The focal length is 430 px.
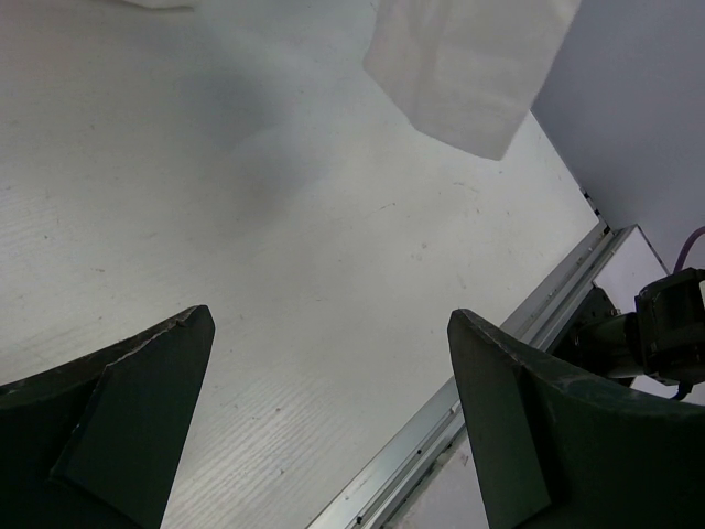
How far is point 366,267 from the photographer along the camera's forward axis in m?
0.36

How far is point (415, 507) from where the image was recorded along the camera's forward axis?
0.31 metres

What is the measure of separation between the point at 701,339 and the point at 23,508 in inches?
17.09

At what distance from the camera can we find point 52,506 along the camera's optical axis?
0.241 ft

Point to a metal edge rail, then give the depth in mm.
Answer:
(442, 414), 351 mm

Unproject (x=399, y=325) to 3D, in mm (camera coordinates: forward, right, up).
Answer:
(358, 46, -47)

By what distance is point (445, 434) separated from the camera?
0.35 metres

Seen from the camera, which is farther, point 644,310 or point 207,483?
point 644,310

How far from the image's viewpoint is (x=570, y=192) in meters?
0.59

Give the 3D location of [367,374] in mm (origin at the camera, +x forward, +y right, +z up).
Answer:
(327, 18, -80)

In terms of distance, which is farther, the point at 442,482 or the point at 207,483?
the point at 442,482

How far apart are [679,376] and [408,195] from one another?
0.935ft

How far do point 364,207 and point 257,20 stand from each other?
0.20 metres

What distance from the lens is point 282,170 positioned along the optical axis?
1.149 ft

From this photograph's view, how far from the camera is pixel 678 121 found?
0.56 meters

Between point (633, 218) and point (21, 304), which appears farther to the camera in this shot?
point (633, 218)

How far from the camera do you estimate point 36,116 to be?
26.7 cm

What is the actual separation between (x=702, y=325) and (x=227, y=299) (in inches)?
14.57
